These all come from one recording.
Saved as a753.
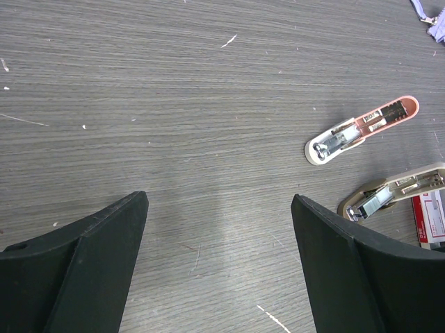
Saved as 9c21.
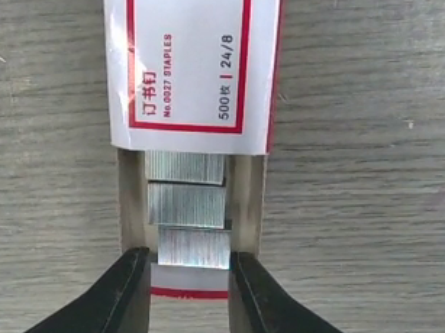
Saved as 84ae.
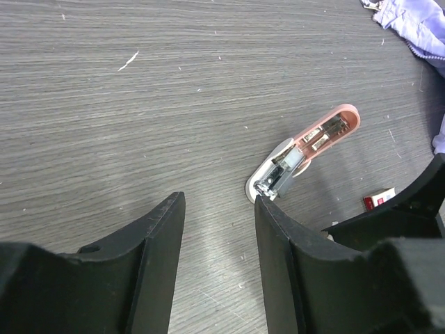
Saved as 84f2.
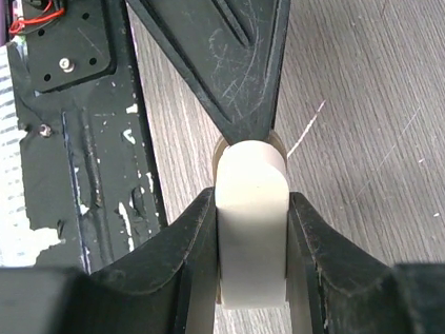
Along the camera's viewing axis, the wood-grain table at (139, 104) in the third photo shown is 8.5 in out.
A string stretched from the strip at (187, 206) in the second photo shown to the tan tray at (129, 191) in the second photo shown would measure 0.7 in.
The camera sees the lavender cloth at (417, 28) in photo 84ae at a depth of 15.2 in.
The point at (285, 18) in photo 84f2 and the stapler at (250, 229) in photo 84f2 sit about 2.7 in from each other.
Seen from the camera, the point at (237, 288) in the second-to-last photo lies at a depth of 8.5 in.
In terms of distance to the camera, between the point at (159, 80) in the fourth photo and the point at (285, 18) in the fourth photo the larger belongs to the point at (159, 80) in the fourth photo.
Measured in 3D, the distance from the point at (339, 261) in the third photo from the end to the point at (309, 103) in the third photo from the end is 1.9 in.
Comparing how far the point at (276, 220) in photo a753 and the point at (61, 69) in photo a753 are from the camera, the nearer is the point at (61, 69) in photo a753.
